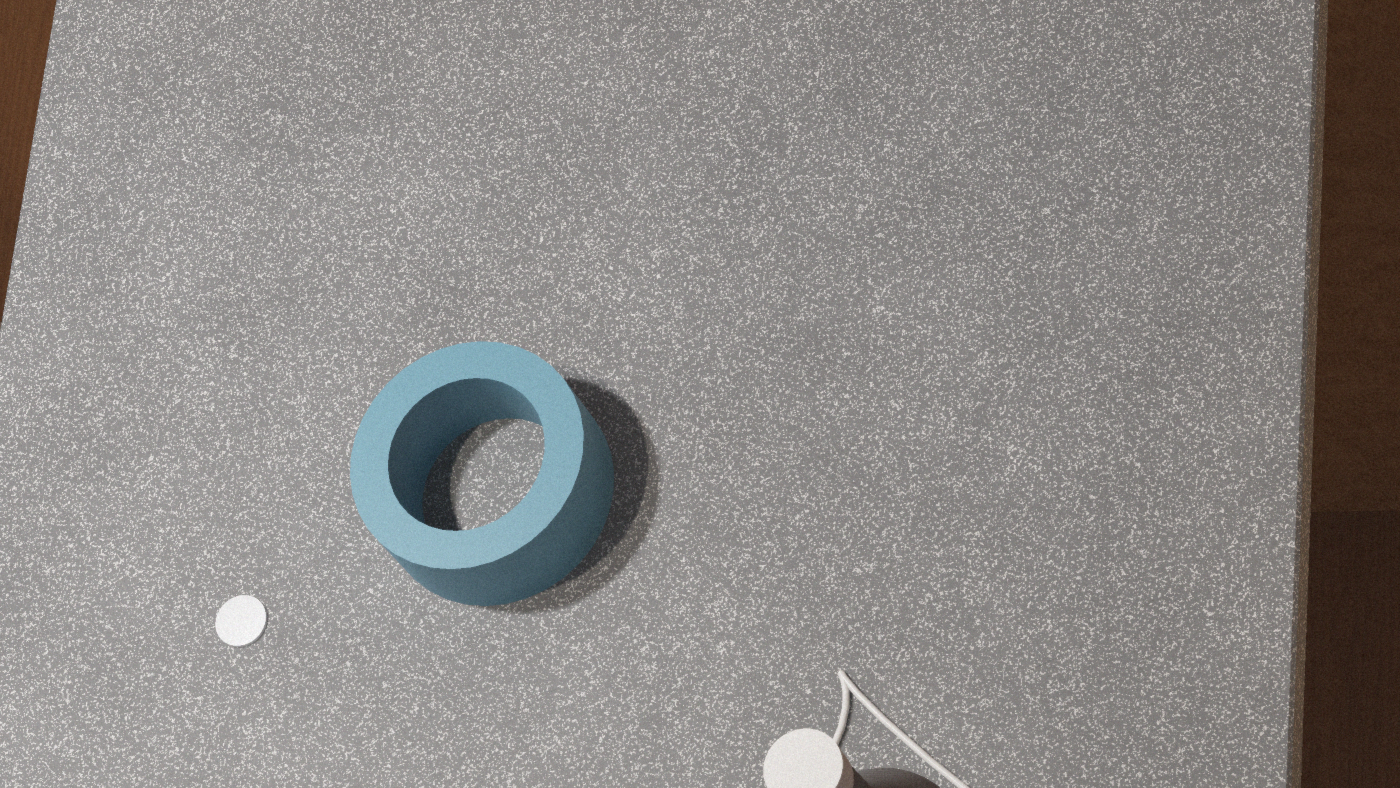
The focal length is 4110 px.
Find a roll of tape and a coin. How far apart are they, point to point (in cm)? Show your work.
Roll of tape: at (441, 415), depth ≈ 192.5 cm
Coin: at (241, 621), depth ≈ 193.7 cm
Gap across the image ≈ 13.6 cm
Depth gap = 193.7 - 192.5 = 1.2 cm
Distance = √(gap across the image² + depth gap²) = √(13.6² + 1.2²) = 13.7 cm
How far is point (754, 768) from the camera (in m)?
1.837
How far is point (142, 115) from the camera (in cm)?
207.0
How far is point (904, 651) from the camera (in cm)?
184.0
